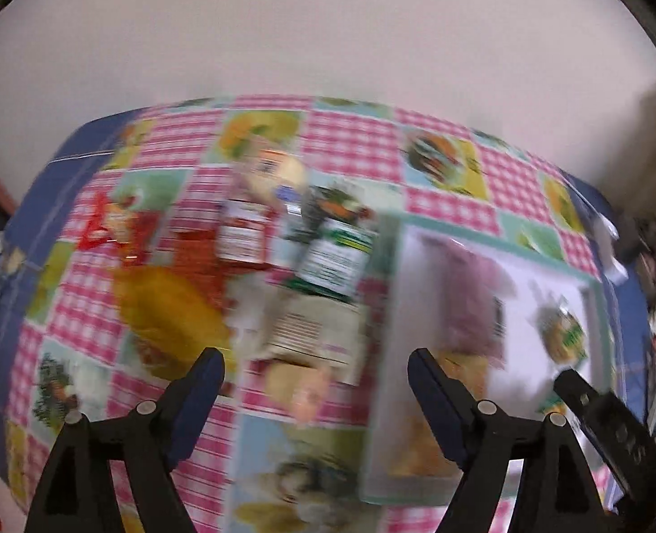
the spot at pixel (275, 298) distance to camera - 22.0 centimeters
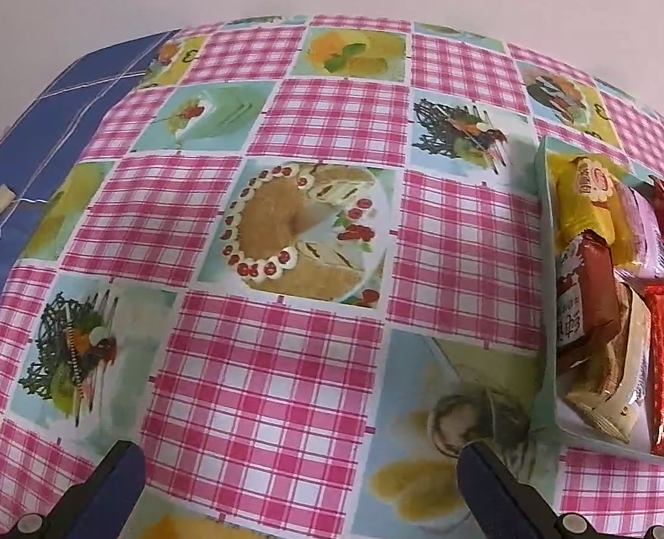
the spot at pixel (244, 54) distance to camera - 37.3 centimeters
